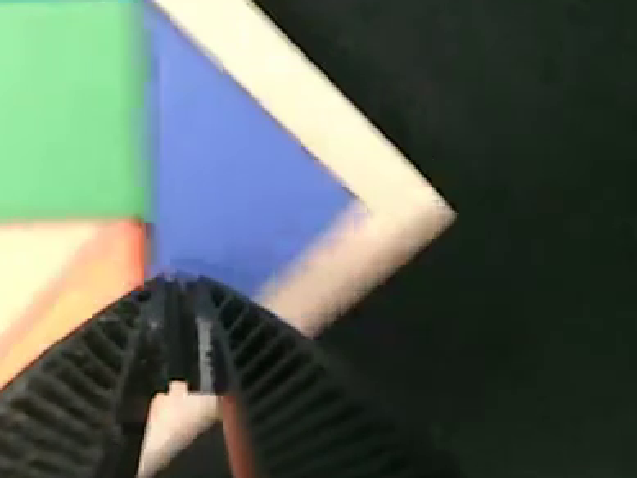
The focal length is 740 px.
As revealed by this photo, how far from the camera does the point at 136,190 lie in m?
0.126

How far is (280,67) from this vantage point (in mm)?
121

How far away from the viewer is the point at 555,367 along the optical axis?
151 millimetres

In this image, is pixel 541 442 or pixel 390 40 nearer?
pixel 390 40

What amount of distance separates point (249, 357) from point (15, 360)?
0.052 m

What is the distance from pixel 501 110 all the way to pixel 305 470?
0.234ft

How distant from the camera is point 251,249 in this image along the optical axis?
5.27 inches

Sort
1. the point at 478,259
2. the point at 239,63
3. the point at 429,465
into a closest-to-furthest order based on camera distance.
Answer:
1. the point at 429,465
2. the point at 239,63
3. the point at 478,259

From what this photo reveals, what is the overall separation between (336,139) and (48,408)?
6.3 centimetres

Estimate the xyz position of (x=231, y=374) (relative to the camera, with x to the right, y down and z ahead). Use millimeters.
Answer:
(-12, 19, 107)

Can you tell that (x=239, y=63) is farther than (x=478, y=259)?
No

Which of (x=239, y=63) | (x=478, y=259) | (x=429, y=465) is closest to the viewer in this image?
(x=429, y=465)

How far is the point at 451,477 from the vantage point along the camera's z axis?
92 mm

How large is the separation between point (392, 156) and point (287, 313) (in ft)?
0.116

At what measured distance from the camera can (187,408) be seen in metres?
0.147

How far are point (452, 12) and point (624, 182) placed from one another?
0.145 feet

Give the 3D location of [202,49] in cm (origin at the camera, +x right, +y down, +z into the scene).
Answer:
(-1.9, -3.1, 11.8)

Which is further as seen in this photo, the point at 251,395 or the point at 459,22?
the point at 459,22

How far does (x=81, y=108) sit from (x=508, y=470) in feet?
0.363

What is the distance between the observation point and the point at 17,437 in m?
0.091

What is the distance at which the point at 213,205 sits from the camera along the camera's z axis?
0.130 metres

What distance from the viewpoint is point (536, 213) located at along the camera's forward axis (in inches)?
5.43

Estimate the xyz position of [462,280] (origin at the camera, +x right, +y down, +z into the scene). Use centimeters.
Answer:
(2.6, 0.8, 14.2)
